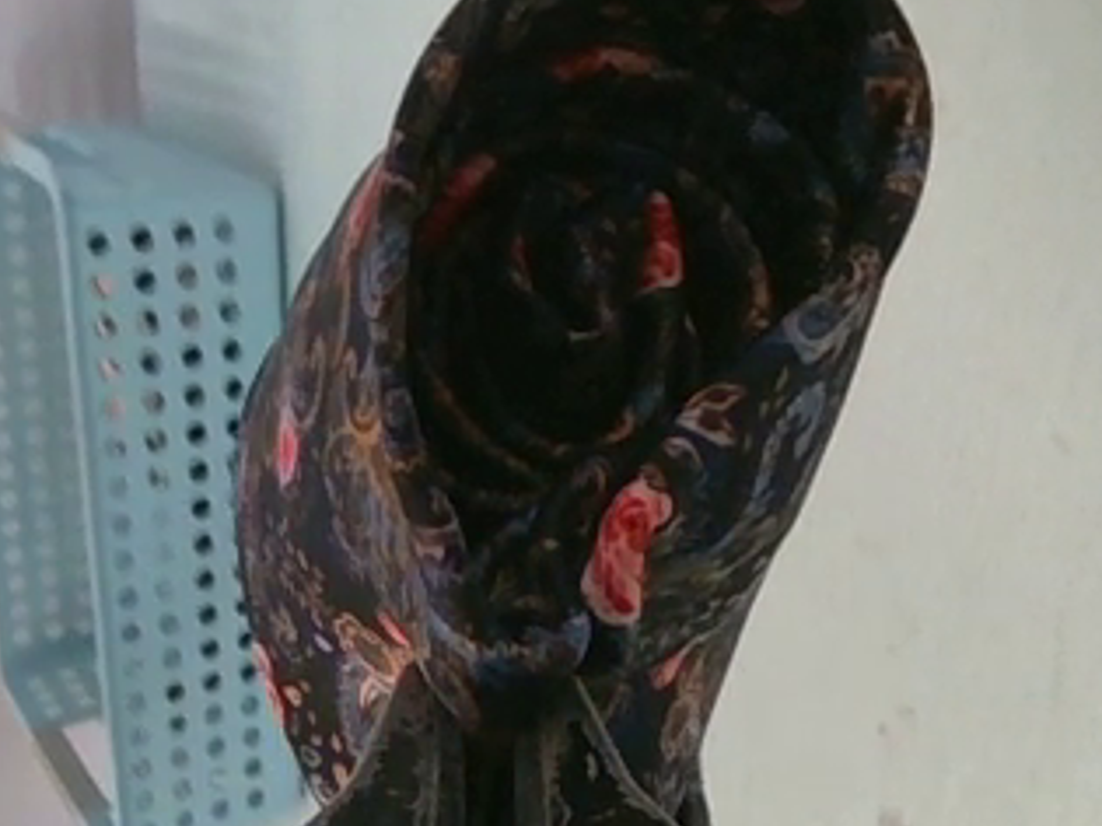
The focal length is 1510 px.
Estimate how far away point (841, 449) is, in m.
0.320
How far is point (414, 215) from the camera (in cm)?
13.1
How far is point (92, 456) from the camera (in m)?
0.540
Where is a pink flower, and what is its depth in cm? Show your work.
Location: (638, 512)
Opposite edges: (604, 617), (649, 481)
Apparent span = √((649 − 604)² + (617 − 481)²) = 143 px
Actual span ≈ 1.2 cm
Depth = focal length × actual span ÷ apparent span = 1510 × 1.2 ÷ 143 = 12.7 cm
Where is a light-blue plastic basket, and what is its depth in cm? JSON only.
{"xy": [113, 232], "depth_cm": 52.1}
